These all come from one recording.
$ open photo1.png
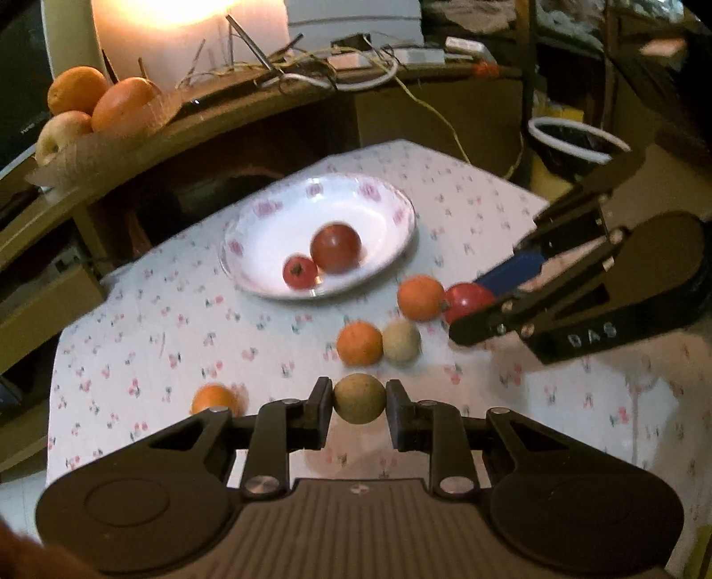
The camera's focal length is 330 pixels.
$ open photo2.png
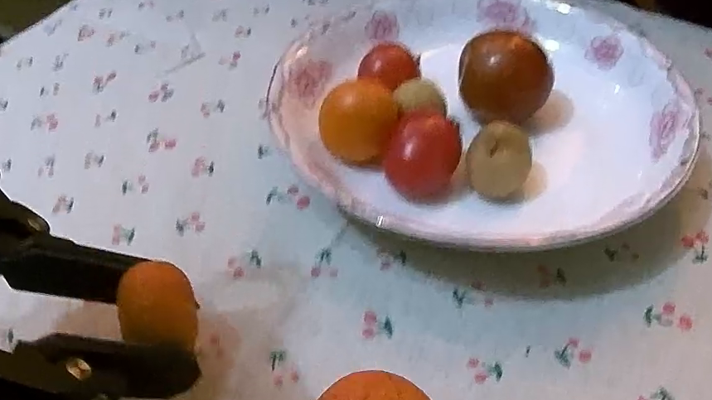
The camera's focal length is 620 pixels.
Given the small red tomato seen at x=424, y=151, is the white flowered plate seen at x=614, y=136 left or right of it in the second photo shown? right
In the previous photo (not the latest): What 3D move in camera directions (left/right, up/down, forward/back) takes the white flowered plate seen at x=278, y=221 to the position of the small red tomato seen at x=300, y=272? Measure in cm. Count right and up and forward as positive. (+4.0, -6.3, -8.4)
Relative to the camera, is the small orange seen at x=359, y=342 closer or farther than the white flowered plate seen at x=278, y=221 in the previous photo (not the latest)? closer
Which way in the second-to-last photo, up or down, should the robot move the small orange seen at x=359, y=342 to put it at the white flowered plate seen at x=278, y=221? up
